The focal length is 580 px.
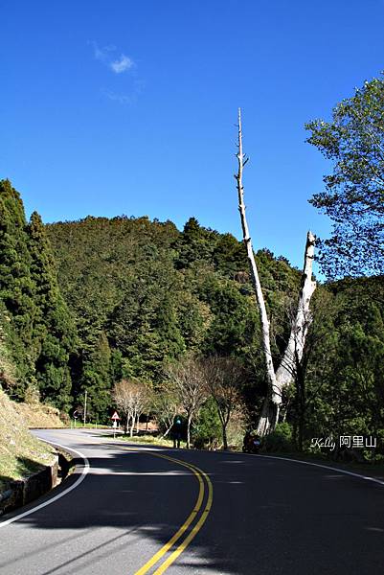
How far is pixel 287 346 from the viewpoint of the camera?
94.8 ft

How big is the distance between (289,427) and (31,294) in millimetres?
34036

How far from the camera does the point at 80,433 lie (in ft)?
155

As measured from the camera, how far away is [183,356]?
2325 inches

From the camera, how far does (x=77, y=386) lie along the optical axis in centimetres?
7856

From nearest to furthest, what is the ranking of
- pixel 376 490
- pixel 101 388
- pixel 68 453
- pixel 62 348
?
pixel 376 490 < pixel 68 453 < pixel 62 348 < pixel 101 388

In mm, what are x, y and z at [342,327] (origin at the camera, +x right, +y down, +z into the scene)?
(10264, 2713, 39469)

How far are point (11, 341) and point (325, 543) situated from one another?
1963 inches

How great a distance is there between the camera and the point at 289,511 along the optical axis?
345 inches

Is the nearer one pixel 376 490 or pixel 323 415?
pixel 376 490

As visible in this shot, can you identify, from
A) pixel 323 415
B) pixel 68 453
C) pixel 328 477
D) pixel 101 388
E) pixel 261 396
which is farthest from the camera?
pixel 101 388

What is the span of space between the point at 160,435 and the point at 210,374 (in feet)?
50.3

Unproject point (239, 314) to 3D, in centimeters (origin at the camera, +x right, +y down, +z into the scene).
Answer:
(579, 330, 6994)

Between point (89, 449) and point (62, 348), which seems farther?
point (62, 348)

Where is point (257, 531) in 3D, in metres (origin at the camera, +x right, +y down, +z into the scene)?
(0.82, 3.06, 7.27)

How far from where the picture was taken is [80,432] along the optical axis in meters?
49.6

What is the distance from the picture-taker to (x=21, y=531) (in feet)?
24.8

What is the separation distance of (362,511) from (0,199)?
52.9 meters

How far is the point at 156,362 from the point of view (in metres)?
74.5

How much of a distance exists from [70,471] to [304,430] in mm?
23229

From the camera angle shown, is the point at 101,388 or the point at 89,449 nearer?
the point at 89,449

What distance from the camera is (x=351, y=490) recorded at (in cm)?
1126

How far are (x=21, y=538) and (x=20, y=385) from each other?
47675mm
